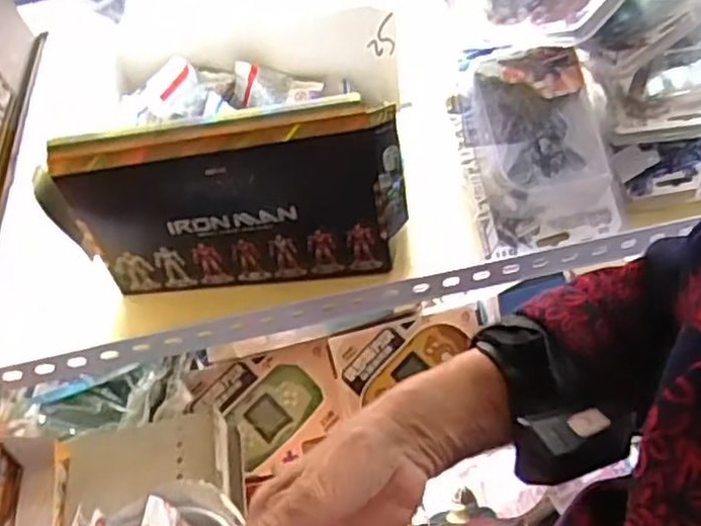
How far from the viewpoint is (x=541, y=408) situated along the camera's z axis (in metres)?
0.38

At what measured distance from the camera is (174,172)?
542mm

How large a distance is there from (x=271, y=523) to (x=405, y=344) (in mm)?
493

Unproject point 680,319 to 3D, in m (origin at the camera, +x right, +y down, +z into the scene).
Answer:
(0.173, 0.029, 0.365)

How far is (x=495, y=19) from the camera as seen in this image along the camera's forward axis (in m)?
0.63

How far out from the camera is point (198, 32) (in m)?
0.62

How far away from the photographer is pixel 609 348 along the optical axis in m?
0.38

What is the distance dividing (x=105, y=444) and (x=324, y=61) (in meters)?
0.39

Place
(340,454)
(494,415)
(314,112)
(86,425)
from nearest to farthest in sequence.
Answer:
(340,454) < (494,415) < (314,112) < (86,425)

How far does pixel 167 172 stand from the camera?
541 millimetres

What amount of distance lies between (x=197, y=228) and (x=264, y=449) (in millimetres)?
330

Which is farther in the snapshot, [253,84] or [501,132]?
[253,84]

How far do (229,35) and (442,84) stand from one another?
23.2 centimetres

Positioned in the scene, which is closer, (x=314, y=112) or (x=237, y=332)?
(x=314, y=112)

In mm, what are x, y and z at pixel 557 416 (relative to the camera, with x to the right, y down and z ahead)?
(106, 79, 361)

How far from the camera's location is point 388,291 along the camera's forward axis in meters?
0.57

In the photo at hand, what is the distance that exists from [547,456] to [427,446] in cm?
6.0

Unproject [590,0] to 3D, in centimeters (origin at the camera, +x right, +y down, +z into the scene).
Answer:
(19.2, -21.0, 56.3)

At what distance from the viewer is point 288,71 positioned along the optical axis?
675 millimetres

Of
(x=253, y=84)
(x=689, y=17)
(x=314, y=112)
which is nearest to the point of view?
(x=314, y=112)

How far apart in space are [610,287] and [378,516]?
0.606 ft

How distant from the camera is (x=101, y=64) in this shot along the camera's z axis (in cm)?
65.1

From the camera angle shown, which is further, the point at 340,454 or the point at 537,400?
the point at 537,400
